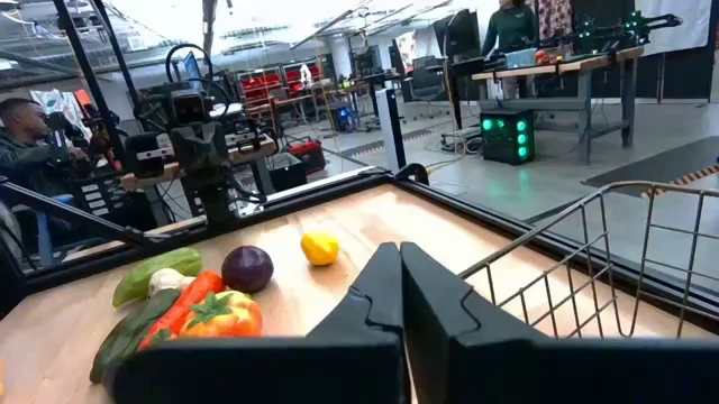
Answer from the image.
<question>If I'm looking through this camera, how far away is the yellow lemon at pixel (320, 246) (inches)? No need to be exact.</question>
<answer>20 inches</answer>
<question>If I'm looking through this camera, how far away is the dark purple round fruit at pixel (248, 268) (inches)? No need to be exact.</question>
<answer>19 inches</answer>
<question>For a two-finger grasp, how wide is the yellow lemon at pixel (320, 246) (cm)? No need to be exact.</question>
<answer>5 centimetres</answer>
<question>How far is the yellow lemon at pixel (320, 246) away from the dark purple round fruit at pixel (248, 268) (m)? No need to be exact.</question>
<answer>0.10 metres</answer>
